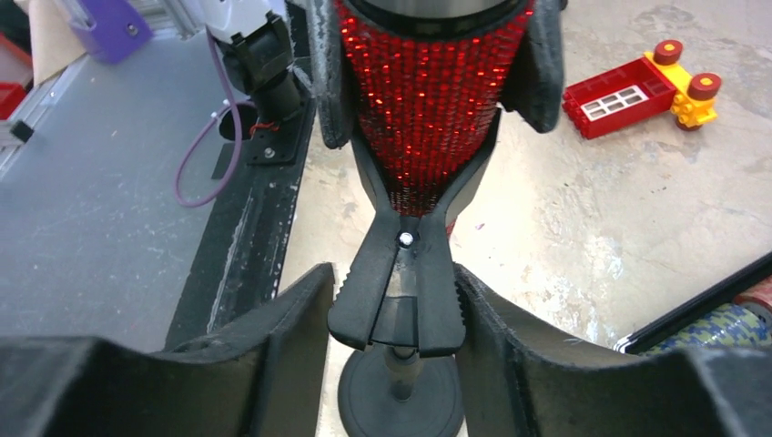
Figure out the distance from the fingertips to the black clip.
A) 38 mm
B) 63 mm
Answer: A
